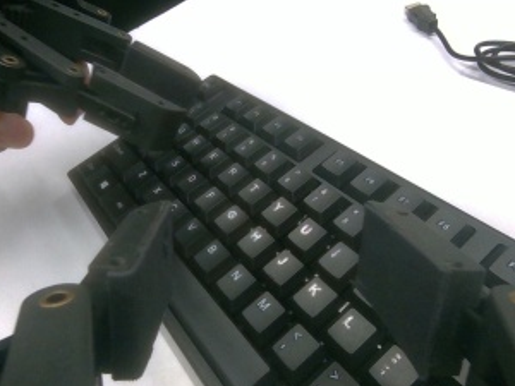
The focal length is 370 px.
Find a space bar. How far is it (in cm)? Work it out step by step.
Pixel: (232, 357)
Opposite edges: (197, 347), (231, 322)
Size in the image = sqrt((231 - 197)^2 + (347 - 322)^2) = 42 px
Actual size: about 1.7 cm
Distance = focal length * actual size / size in the image = 370 * 1.7 / 42 = 15.0 cm
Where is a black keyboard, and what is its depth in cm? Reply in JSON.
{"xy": [285, 342], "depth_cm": 14.0}
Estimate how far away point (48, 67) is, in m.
0.14
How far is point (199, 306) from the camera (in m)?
0.16
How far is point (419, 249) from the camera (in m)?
0.07
